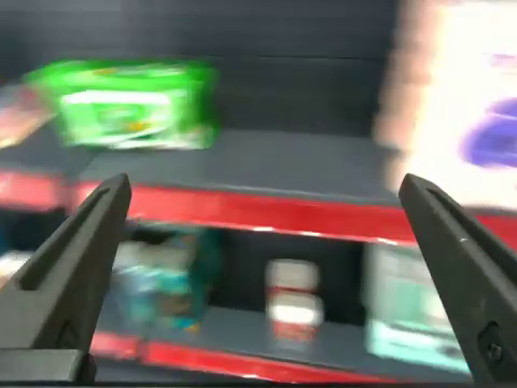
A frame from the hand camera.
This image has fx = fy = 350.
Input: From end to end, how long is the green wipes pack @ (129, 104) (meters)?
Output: Approx. 0.200 m.
